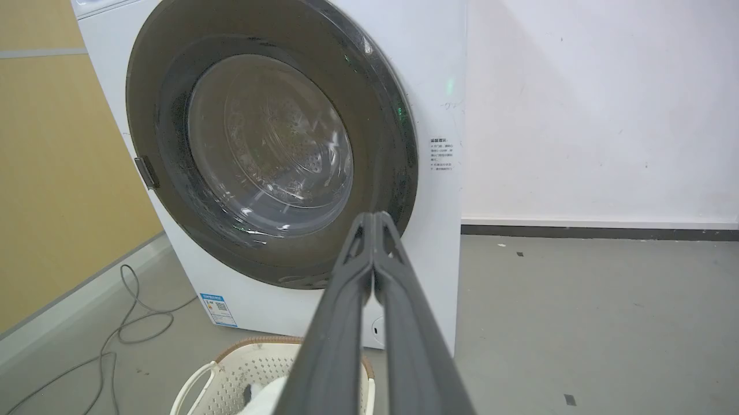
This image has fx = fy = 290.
(1) Report the depth value at pixel (69, 221).
a) 837 mm b) 1577 mm
Solution: a
(2) How far is pixel (519, 388) away from pixel (443, 290)?
a) 271 mm b) 1145 mm c) 557 mm d) 132 mm
Solution: a
(3) Is pixel (586, 148) farther from the camera than pixel (519, 388), or is it the other way around?
a) pixel (519, 388) b) pixel (586, 148)
Solution: b
(4) Can you tell me whether pixel (344, 204) or pixel (82, 136) is closer to the camera?
a) pixel (82, 136) b) pixel (344, 204)
Solution: b
(5) between pixel (443, 290) and pixel (492, 65) which is further from camera
a) pixel (492, 65) b) pixel (443, 290)
Solution: a
(6) Kindly provide the distance between pixel (82, 136) and pixel (492, 65).
a) 1923 mm b) 837 mm c) 2916 mm d) 1269 mm
Solution: d
